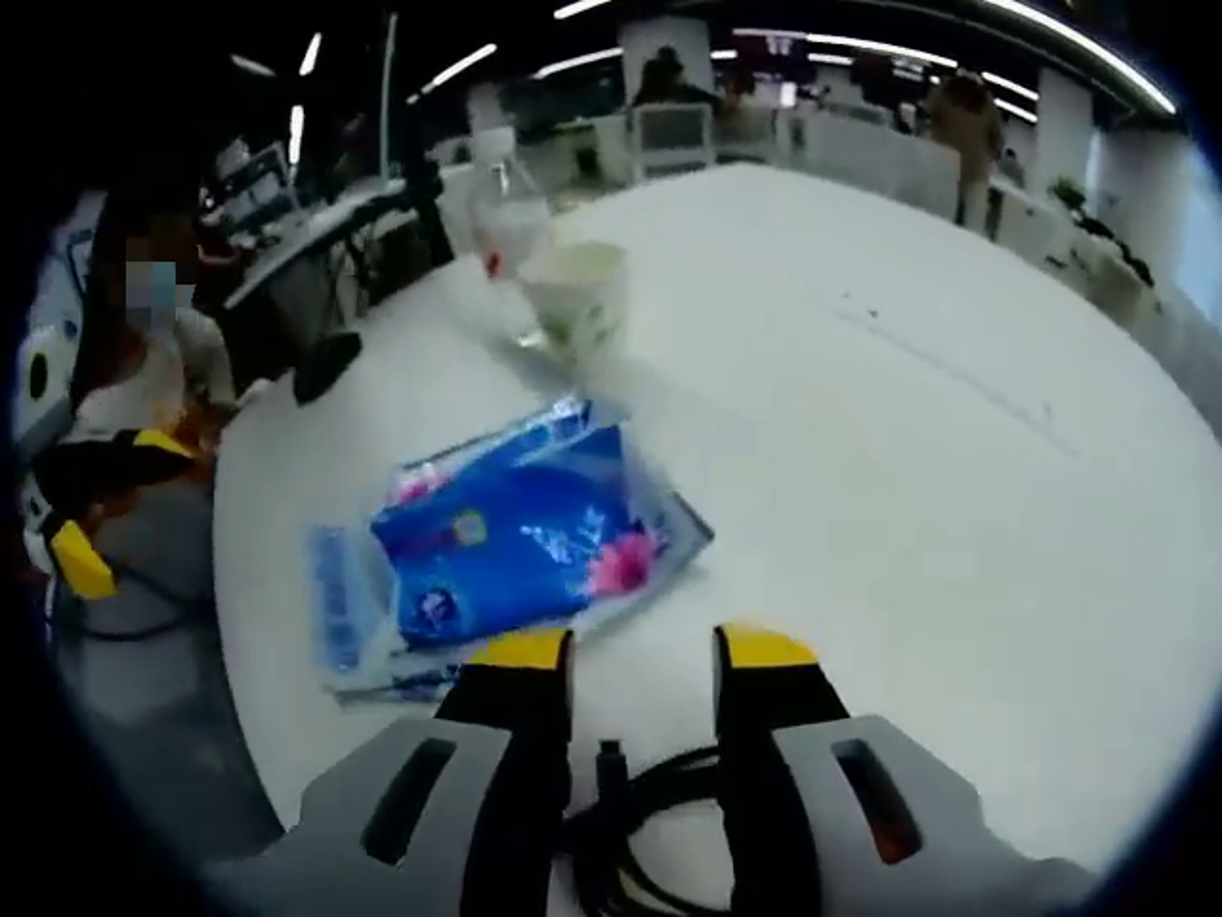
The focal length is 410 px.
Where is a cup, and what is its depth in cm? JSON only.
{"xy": [575, 285], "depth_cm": 21.7}
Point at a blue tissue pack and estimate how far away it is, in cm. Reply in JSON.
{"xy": [541, 520], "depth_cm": 17.9}
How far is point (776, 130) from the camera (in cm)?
211.8
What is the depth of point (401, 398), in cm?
29.6
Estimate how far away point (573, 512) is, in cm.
17.9
